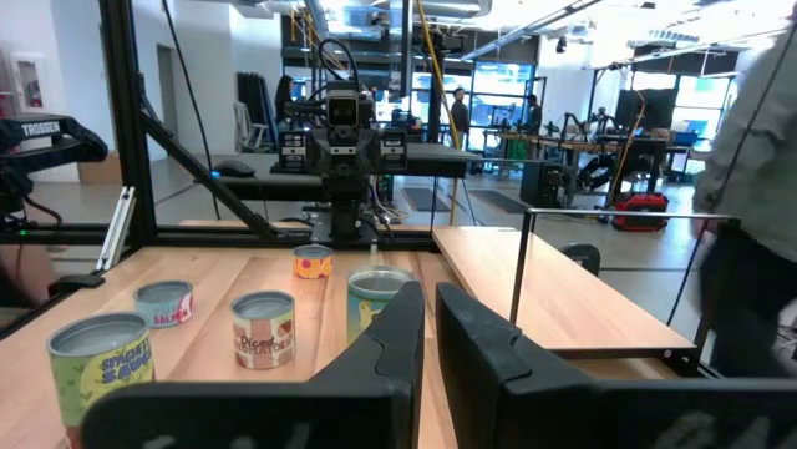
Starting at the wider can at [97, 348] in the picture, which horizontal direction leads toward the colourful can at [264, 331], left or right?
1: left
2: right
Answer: 2
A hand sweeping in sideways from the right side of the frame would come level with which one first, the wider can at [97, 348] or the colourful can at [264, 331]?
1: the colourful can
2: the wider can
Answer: 1
